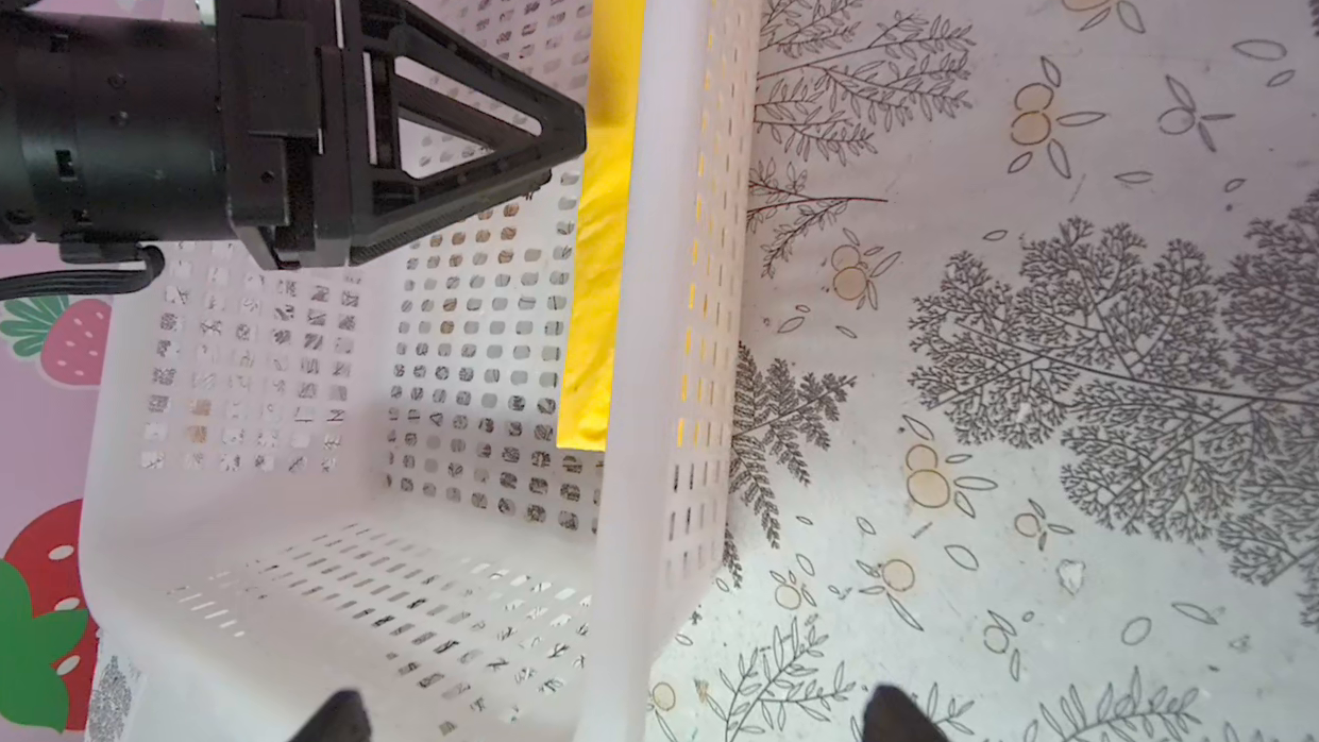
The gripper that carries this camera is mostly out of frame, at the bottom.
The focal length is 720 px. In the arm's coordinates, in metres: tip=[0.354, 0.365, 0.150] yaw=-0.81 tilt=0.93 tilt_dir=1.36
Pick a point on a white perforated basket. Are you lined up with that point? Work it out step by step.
White perforated basket: pixel (347, 524)
Where the gripper would land if lowered straight down: (900, 625)
Gap right in the picture ~ -0.227 m
Gap up in the picture ~ 0.027 m
Picture right, in the arm's axes = (cos(yaw), sin(yaw)) = (cos(-0.81), sin(-0.81)) = (0.689, -0.724)
Picture up, in the arm's axes = (-sin(yaw), cos(yaw)) = (0.724, 0.689)
Move = gap right * picture right + gap up * picture up = -0.227 * (0.689, -0.724) + 0.027 * (0.724, 0.689) = (-0.137, 0.183) m
New position = tip + move = (0.354, 0.365) + (-0.137, 0.183) = (0.217, 0.548) m
Distance to move = sqrt((-0.137)**2 + 0.183**2) = 0.229 m
Lined up (within 0.02 m)? 0.229 >= 0.02, so no
